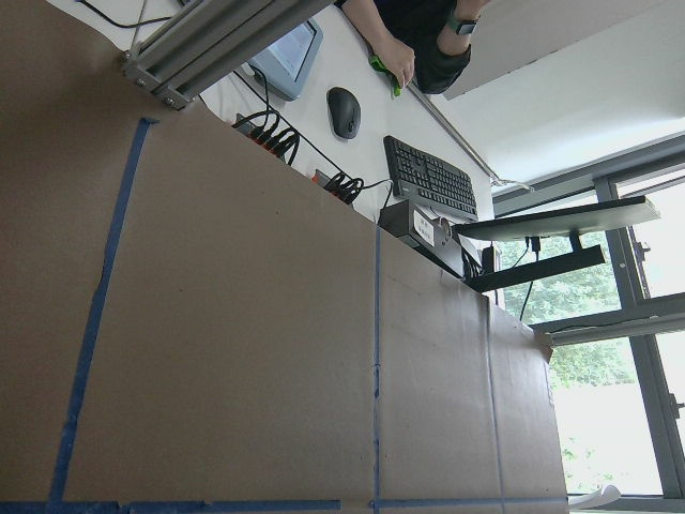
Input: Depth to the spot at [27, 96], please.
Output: That's 15.8 inches.
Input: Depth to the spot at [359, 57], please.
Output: That's 43.6 inches.
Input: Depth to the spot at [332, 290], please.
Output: That's 26.0 inches.
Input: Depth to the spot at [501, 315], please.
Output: That's 44.8 inches.
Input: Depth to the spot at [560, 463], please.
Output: That's 48.2 inches.
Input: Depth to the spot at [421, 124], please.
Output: That's 51.0 inches.
